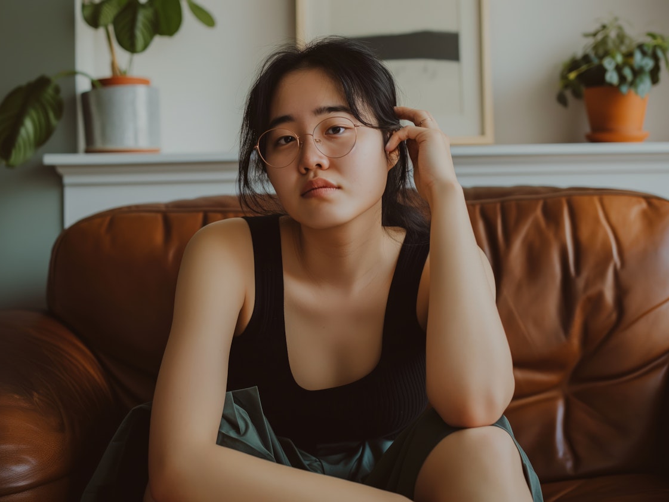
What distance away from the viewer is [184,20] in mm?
2138

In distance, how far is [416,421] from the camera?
1106 millimetres

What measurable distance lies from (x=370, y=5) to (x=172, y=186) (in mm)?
851

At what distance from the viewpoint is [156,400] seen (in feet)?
3.45

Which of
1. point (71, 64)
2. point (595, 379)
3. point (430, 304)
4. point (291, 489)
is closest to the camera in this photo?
point (291, 489)

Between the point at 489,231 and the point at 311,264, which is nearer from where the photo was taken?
the point at 311,264

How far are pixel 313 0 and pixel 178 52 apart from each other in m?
0.47

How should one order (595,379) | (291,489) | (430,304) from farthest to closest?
(595,379), (430,304), (291,489)

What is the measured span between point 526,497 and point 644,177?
4.61ft

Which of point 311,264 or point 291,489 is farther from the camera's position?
point 311,264

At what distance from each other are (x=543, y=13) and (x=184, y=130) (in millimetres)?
1242

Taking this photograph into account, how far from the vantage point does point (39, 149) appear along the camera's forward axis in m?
1.96

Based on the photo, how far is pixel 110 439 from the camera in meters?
1.37

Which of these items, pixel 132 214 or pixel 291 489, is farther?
pixel 132 214

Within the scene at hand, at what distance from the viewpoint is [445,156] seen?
3.99 ft

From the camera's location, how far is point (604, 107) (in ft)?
6.45

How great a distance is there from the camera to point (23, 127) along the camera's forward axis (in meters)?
1.73

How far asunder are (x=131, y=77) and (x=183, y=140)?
0.32 metres

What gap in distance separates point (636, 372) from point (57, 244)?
1390 mm

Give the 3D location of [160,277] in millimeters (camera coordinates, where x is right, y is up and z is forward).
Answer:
(-406, -61, 1533)

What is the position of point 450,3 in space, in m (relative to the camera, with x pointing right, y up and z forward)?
(0.37, 0.78, 2.08)

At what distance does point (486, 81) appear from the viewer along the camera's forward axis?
207 centimetres

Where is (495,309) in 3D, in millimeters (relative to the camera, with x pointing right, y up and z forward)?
(268, -97, 1095)
